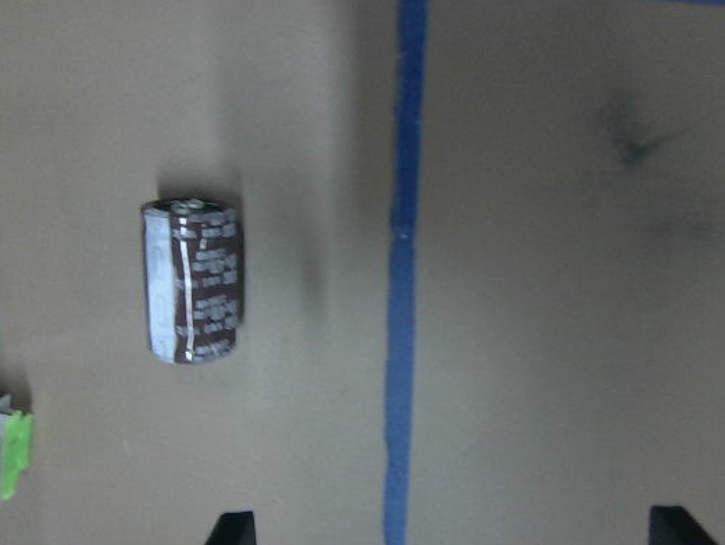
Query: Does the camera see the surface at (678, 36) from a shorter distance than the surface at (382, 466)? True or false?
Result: true
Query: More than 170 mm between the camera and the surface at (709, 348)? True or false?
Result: true
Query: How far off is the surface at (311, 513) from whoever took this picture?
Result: 268 mm
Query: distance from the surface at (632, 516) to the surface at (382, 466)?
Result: 109 mm
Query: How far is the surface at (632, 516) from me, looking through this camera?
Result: 263 mm
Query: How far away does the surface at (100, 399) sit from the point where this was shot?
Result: 258 mm
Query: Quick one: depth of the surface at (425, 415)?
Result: 253 mm
